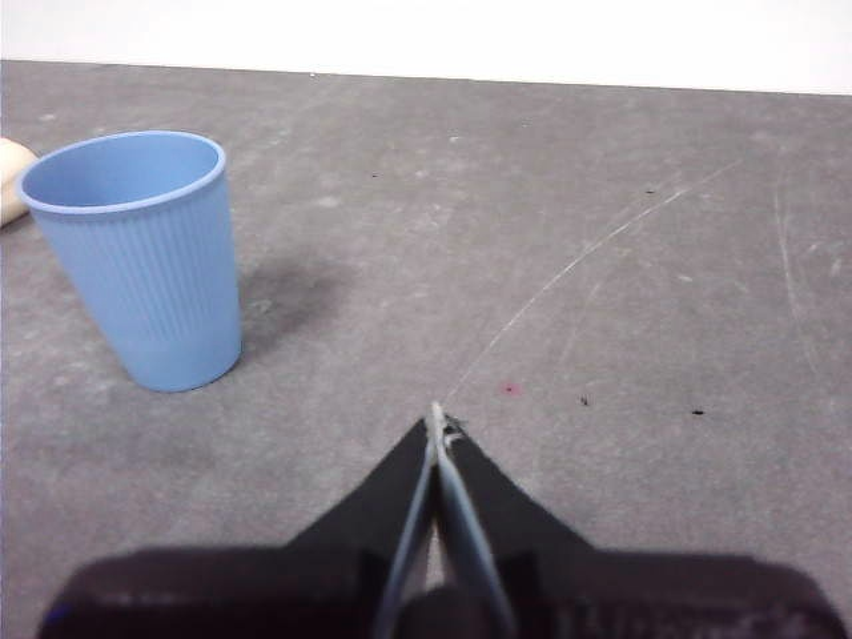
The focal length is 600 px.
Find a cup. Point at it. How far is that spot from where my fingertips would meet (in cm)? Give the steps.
Where the fingertips would meet: at (436, 433), depth ≈ 13.4 cm
Cup: at (140, 260), depth ≈ 24.1 cm
Forward = object depth - fingertip depth = 24.1 - 13.4 = 10.7 cm
Right of the fingertips ≈ -11.8 cm
Down from the fingertips ≈ -4.9 cm
Total distance = √(forward² + right² + down²) = √(10.7² + (-11.8)² + (-4.9)²) = 16.7 cm
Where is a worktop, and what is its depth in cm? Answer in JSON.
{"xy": [639, 266], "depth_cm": 38.2}
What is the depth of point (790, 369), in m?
0.305
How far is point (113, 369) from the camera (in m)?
0.306
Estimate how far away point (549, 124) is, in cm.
58.5
